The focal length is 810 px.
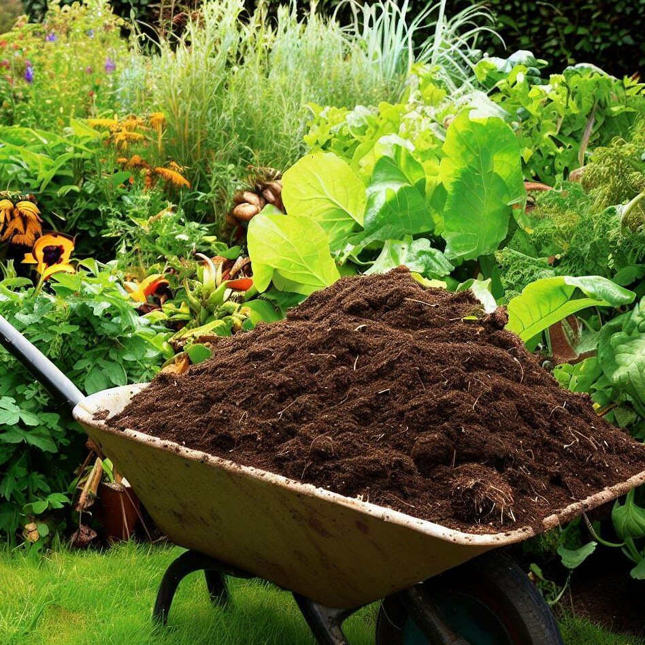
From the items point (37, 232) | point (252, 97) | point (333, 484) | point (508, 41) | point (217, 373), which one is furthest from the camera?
point (508, 41)

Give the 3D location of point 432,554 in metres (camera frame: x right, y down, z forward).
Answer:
(0.17, 0.36, 1.24)

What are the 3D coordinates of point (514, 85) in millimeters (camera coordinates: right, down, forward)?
(859, -1059, 3605)

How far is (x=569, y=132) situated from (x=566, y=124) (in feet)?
0.14

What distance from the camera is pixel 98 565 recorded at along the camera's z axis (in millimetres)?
2330

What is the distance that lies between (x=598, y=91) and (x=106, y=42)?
333 centimetres

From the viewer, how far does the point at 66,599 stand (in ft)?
6.93

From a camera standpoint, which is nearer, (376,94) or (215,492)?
(215,492)

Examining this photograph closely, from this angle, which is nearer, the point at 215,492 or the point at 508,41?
the point at 215,492

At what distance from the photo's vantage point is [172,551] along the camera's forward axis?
2518 millimetres

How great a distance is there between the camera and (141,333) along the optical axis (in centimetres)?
269

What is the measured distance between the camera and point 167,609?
1.95 metres

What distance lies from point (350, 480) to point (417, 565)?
0.18m

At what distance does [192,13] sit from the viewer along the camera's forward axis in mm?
4766

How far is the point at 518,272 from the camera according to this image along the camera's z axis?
2.18m

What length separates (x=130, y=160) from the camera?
366 centimetres

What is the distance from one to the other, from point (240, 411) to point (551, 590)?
1.14m

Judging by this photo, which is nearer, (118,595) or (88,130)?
(118,595)

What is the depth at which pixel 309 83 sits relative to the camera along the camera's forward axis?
460 centimetres

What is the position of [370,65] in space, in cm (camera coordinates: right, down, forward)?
(30, -158, 498)

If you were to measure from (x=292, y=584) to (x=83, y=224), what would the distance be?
2259mm

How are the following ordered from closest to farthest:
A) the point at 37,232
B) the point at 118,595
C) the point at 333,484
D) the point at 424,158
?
the point at 333,484 < the point at 118,595 < the point at 424,158 < the point at 37,232

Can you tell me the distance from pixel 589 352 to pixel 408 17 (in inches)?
218
